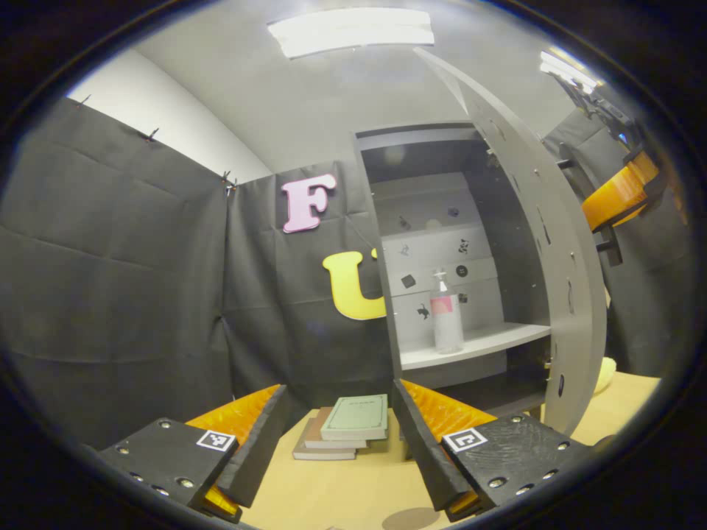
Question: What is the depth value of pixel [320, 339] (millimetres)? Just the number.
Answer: 988

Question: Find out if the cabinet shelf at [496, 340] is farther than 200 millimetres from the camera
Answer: Yes

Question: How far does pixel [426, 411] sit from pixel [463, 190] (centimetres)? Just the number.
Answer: 88.5

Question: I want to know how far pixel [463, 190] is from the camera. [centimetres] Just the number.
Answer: 78.4

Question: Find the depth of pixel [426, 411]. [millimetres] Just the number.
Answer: 99

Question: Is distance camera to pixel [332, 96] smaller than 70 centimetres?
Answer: No

